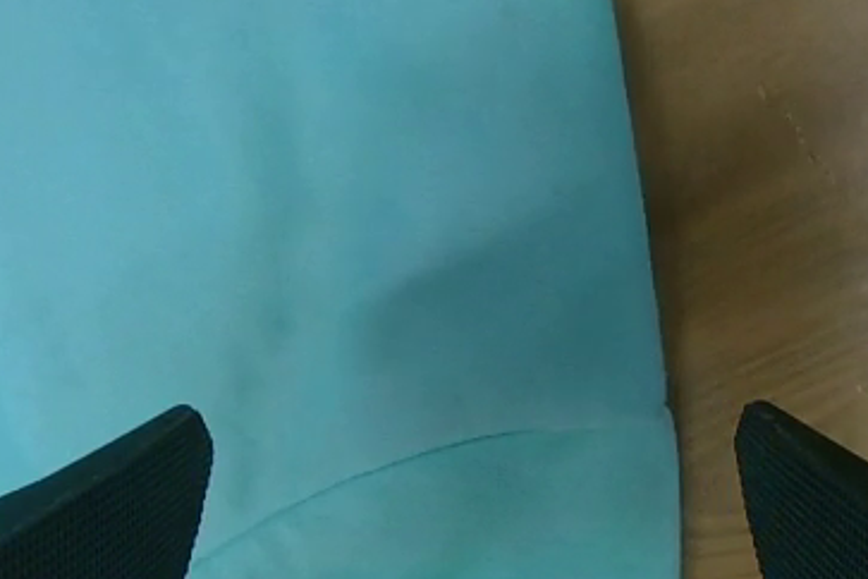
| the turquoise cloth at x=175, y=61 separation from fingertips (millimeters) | 92 |
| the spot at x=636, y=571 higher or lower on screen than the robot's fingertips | lower |
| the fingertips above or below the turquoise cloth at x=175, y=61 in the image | below |
